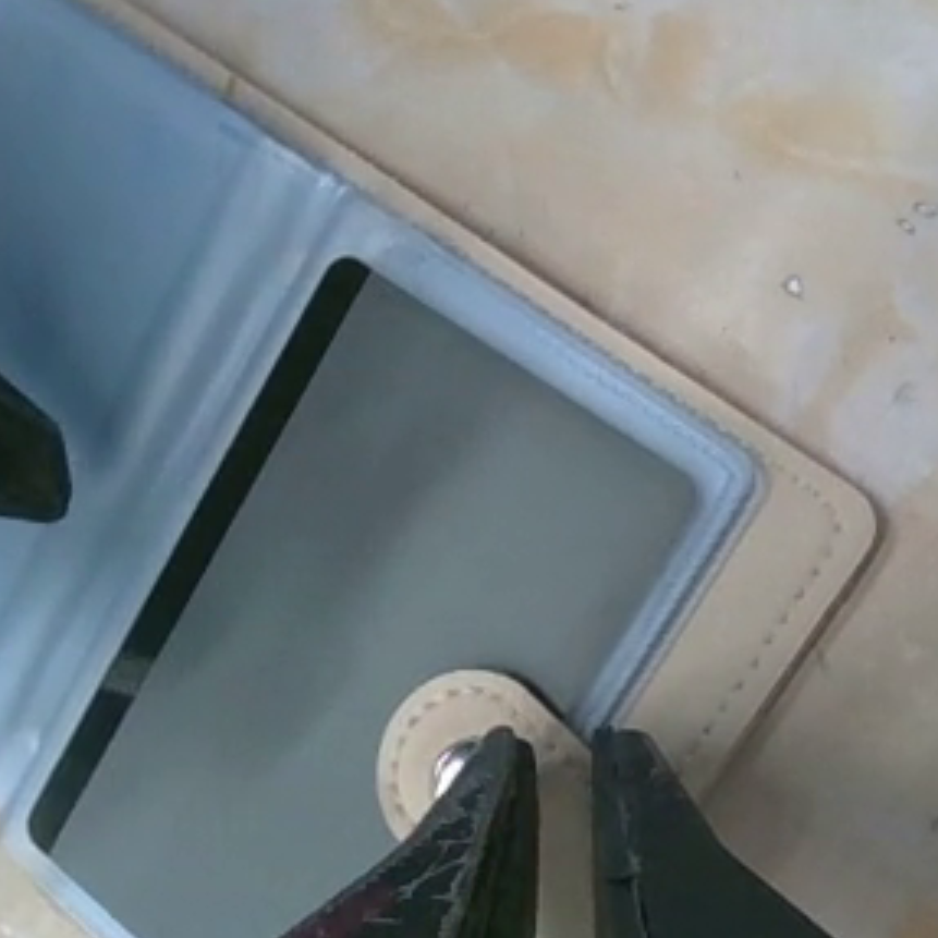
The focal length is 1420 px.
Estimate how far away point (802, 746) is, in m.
0.151
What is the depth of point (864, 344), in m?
0.151
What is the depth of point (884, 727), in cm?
14.8
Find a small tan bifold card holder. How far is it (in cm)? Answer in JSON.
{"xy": [419, 501], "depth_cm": 16.7}
